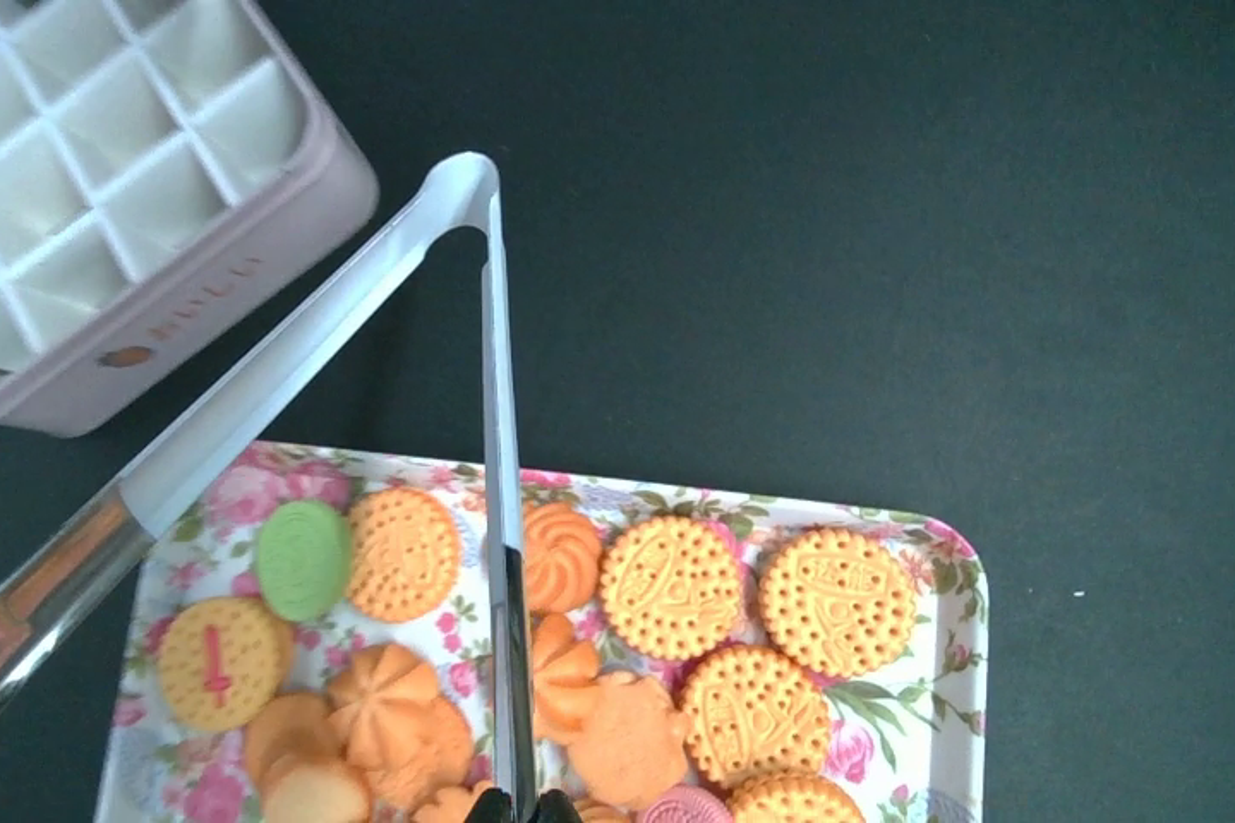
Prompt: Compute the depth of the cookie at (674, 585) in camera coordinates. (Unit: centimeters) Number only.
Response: 26

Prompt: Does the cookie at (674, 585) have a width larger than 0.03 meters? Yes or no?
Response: yes

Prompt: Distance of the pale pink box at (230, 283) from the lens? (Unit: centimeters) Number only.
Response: 30

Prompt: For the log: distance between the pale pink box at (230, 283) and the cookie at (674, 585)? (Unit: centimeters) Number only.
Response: 21

